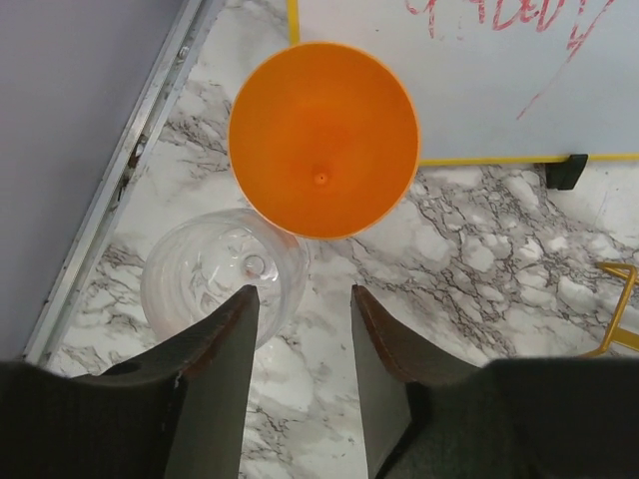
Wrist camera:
For this image, determine the depth of the marble table @ <479, 259>. No need to be exact. roughly 333 millimetres
What's the spatial distance between the marble table @ <479, 259> and the whiteboard @ <448, 71>? No need to be exact. roughly 161 millimetres
Does the whiteboard @ <448, 71> fall at a range of less than 600 millimetres from the camera? yes
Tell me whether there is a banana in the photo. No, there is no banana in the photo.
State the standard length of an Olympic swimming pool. An Olympic swimming pool is 50 metres long.
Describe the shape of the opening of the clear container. The opening of the clear container is round.
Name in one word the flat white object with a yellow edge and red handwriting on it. Whiteboard
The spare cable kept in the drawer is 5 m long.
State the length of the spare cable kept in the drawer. 5 m
